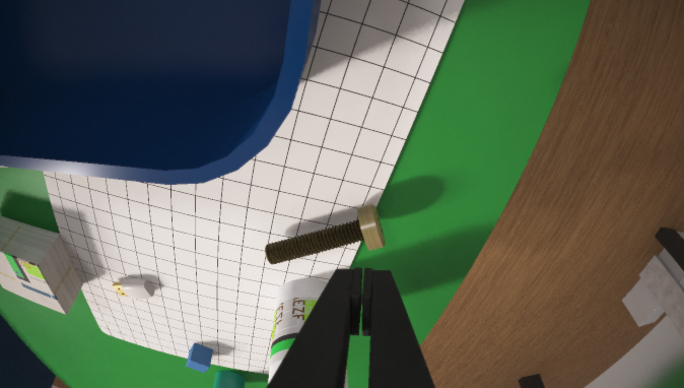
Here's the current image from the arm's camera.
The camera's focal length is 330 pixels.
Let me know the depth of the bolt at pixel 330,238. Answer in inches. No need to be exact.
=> 6
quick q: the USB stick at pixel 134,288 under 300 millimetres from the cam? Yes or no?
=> Yes.
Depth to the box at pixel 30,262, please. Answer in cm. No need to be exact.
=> 15
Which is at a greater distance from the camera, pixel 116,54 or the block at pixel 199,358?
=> block at pixel 199,358
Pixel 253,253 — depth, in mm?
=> 188
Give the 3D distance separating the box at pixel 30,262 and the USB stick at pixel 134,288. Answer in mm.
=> 82
